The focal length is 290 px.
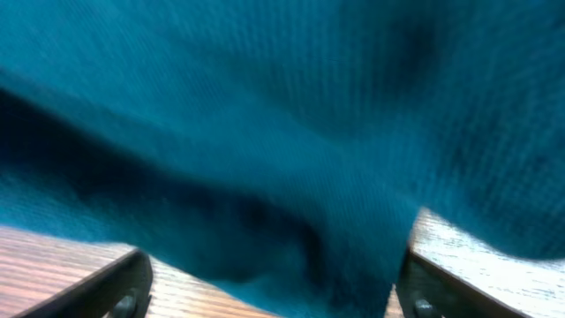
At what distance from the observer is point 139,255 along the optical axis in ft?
0.277

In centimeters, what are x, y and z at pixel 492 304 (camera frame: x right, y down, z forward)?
(4.5, 3.1, 6.0)

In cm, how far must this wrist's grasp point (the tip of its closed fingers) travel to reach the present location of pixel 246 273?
2.4

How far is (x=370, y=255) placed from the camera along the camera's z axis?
0.328 ft

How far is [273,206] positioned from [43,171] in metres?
0.089

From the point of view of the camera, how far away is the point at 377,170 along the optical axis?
0.294ft

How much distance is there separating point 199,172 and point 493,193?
9.5cm

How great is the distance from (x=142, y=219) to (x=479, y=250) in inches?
4.70

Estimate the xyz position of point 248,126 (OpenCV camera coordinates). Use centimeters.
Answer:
(-1.0, -1.0, 9.3)

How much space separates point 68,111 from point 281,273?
10.0 centimetres

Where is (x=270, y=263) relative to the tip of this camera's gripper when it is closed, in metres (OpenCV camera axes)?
(-0.003, 0.005, 0.014)

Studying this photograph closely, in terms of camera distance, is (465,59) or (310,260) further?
(310,260)

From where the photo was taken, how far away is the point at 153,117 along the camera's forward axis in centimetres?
9.8

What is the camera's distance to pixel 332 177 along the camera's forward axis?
3.76 inches

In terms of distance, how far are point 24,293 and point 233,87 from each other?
0.157 m

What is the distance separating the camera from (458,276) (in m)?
0.095

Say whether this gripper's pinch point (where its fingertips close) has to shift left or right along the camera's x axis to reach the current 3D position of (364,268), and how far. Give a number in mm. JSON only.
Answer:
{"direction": "right", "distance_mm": 30}

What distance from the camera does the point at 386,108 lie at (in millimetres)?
79

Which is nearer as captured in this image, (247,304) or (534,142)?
(534,142)

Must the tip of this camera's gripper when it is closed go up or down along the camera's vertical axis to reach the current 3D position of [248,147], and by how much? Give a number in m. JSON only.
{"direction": "up", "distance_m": 0.038}

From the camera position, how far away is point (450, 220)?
90 millimetres

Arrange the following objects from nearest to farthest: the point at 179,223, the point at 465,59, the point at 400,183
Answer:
the point at 465,59 → the point at 400,183 → the point at 179,223

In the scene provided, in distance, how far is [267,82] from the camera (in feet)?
0.270

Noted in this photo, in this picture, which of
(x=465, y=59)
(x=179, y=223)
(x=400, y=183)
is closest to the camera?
(x=465, y=59)

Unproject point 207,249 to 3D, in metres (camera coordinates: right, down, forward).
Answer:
(-0.029, 0.036, 0.113)

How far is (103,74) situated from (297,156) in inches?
2.72
